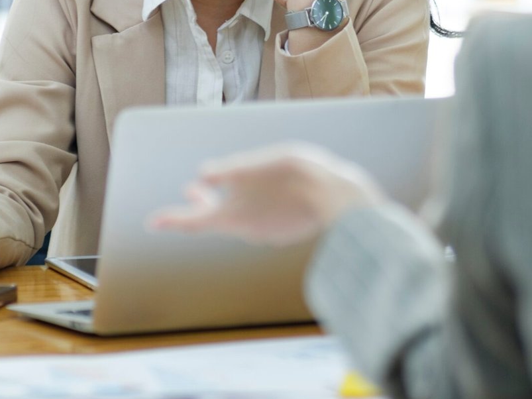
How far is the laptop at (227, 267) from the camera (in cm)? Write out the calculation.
Endpoints: (16, 308), (444, 105)
Actual size: about 34.9 cm
Size in pixels = sqrt((444 - 16)^2 + (308 - 105)^2) = 474 px
Focal length: about 3560 px
Depth = focal length * actual size / size in pixels = 3560 * 34.9 / 474 = 262.1 cm
